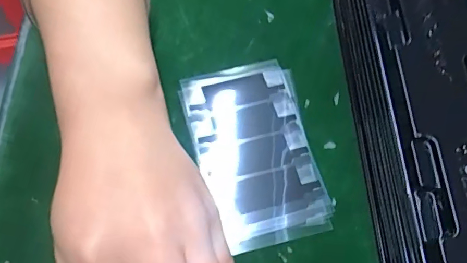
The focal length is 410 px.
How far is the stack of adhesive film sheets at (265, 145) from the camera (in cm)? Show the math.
Opposite edges: (226, 69), (284, 242)
Real span: about 10.2 cm
Span in pixels = sqrt((284 - 226)^2 + (242 - 69)^2) = 182 px
Depth = focal length * real span / span in pixels = 410 * 10.2 / 182 = 23.0 cm
